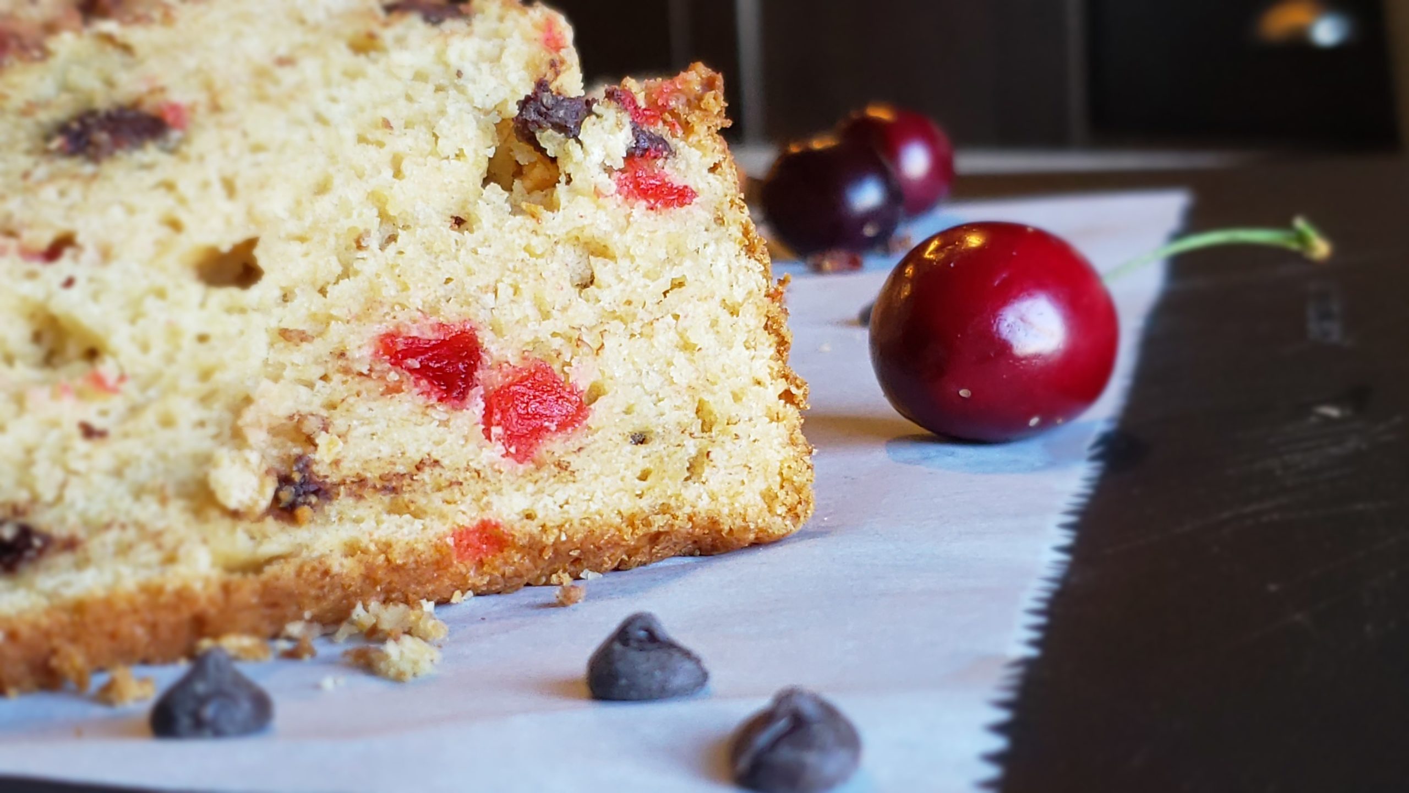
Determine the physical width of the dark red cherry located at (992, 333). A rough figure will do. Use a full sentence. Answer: The dark red cherry located at (992, 333) measures 1 inch across.
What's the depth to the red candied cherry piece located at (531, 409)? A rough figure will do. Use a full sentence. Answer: The camera is separated from the red candied cherry piece located at (531, 409) by 7 inches.
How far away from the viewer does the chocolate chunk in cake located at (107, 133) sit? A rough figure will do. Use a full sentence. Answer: The chocolate chunk in cake located at (107, 133) sits 7 inches from the camera.
